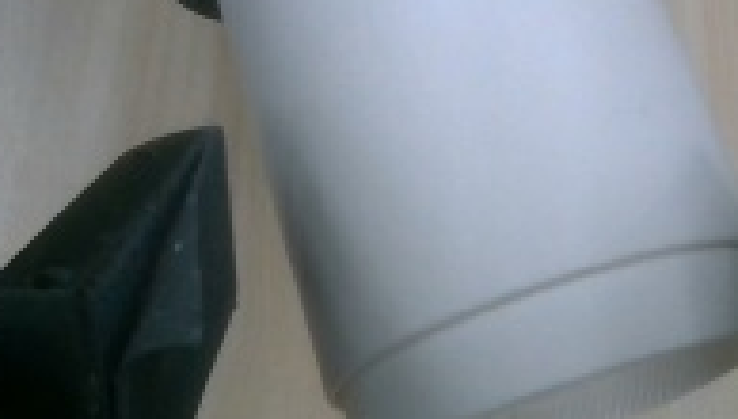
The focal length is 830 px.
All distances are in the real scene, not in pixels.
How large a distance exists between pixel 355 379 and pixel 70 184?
13.4 cm

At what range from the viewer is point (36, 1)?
8.73 inches

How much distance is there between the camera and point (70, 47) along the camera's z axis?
22.1 centimetres

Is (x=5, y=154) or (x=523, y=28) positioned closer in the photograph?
(x=523, y=28)

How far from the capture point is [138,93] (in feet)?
0.72

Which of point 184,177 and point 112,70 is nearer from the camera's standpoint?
point 184,177

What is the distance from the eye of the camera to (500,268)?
9.7 cm

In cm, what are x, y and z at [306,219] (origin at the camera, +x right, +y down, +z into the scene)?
(-0.7, 0.1, 9.8)

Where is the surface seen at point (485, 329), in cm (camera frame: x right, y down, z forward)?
(1.3, 1.4, 9.6)

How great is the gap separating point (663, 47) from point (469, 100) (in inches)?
1.16

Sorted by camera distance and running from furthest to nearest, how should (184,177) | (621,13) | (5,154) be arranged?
(5,154) → (621,13) → (184,177)

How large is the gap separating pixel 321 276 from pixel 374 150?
17 mm

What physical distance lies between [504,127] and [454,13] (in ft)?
0.05

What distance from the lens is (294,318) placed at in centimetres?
21.5

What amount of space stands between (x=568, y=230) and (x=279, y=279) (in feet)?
0.42

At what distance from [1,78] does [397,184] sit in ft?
0.51

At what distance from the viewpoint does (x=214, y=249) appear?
89 mm

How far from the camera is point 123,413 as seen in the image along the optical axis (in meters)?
0.07

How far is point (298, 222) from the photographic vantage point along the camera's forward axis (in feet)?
0.32

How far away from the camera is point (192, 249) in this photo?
8.5 centimetres

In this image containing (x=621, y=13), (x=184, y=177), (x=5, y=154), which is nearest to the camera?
(x=184, y=177)

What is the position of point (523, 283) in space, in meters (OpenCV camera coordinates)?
(0.018, 0.008, 0.096)
